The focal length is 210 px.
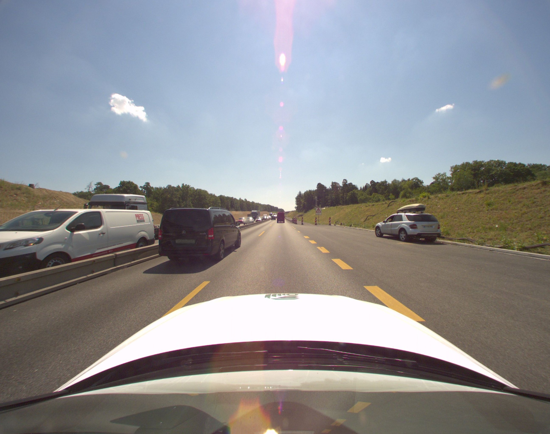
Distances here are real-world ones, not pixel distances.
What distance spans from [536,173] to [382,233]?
29.3ft

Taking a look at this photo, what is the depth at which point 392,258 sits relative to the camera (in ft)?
24.3

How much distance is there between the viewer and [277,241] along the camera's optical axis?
13.1m

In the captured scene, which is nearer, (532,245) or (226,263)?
(226,263)

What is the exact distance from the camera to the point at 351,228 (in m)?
26.5

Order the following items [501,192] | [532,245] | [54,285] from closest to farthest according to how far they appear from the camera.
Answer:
[54,285], [532,245], [501,192]

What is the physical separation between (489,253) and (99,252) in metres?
14.2

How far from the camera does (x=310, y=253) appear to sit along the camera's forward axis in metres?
8.47

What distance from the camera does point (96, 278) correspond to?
5.16 metres

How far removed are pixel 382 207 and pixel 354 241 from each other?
20.1 metres

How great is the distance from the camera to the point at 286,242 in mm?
12009

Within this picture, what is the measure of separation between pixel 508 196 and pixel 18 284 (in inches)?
853

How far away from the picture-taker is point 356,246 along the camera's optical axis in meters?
10.4

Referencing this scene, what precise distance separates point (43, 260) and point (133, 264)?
6.41 ft

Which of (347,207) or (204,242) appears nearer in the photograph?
(204,242)

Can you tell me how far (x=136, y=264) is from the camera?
6.87 metres

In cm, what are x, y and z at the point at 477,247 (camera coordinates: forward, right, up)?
(985, 953, -149)

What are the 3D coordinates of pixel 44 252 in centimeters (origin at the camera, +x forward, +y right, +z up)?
(519, -590, -92)

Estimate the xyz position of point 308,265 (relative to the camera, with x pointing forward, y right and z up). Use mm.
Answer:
(6379, 917, -1523)

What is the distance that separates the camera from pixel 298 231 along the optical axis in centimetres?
2213

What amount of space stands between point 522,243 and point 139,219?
16.5 meters

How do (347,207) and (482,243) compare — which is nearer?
(482,243)

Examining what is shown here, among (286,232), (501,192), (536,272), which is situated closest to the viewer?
(536,272)
